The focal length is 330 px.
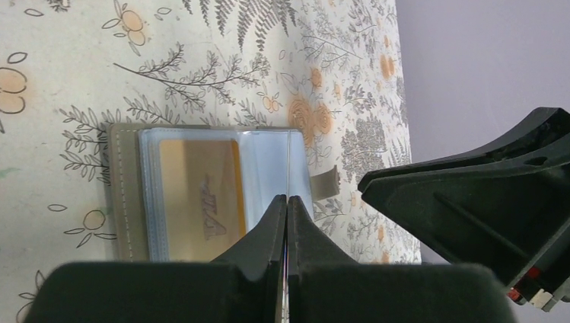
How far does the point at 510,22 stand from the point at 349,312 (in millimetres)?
679

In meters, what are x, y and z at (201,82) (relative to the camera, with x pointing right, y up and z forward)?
(-0.048, 0.045, 0.190)

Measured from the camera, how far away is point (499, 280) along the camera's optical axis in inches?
6.08

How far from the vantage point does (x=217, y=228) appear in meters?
0.17

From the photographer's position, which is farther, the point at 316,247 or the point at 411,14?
the point at 411,14

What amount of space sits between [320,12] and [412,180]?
0.23 m

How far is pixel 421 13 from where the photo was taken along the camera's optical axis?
617 millimetres

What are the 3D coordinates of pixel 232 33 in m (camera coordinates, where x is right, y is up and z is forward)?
(-0.034, 0.084, 0.215)

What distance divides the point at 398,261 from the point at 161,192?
1.326 feet

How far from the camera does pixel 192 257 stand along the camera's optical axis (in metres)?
0.16

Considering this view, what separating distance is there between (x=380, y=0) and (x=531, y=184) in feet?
1.46

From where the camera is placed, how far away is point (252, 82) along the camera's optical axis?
0.23 meters

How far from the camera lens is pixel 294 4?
286 mm

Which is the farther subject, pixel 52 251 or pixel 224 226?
pixel 224 226

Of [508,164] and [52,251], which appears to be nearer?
[52,251]

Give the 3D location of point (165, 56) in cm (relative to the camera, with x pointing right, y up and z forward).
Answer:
(-6.2, 5.4, 17.1)

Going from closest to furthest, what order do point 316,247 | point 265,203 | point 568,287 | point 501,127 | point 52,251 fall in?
1. point 316,247
2. point 52,251
3. point 568,287
4. point 265,203
5. point 501,127

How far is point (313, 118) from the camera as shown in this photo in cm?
29.6

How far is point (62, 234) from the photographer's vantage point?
0.12 metres

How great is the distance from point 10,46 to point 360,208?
32.2 cm

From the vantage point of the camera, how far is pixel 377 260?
15.44 inches

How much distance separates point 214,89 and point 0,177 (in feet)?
0.37

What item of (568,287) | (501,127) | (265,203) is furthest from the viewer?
(501,127)
